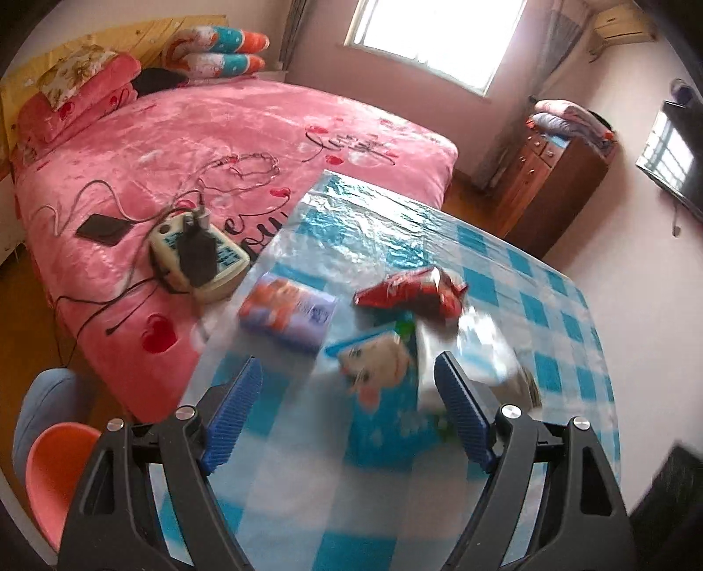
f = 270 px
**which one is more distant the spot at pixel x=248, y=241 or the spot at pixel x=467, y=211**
the spot at pixel x=467, y=211

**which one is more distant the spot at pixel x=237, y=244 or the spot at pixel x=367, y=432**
the spot at pixel x=237, y=244

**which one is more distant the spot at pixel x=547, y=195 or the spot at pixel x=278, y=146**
the spot at pixel x=547, y=195

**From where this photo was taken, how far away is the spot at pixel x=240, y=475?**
14.4cm

